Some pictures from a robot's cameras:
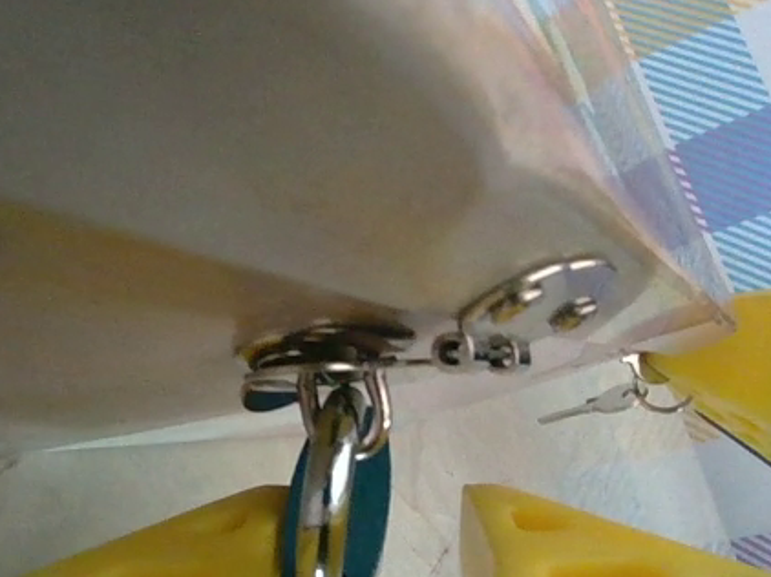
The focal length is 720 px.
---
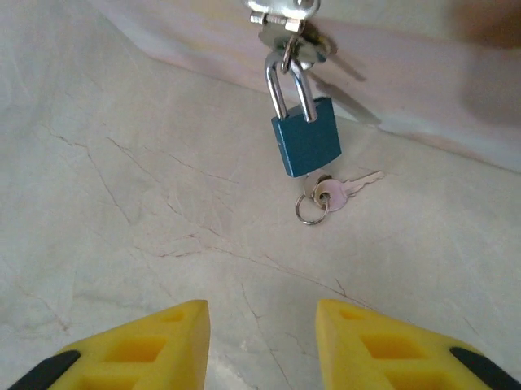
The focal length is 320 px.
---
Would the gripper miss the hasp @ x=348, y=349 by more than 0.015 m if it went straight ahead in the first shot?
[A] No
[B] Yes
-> B
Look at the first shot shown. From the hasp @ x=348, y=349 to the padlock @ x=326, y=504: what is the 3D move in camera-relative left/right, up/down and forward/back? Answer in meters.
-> left 0.002 m, then down 0.015 m, then back 0.007 m
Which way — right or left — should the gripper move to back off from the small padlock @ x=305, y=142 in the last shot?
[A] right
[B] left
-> B
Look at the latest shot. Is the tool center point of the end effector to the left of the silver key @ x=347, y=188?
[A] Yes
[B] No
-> A
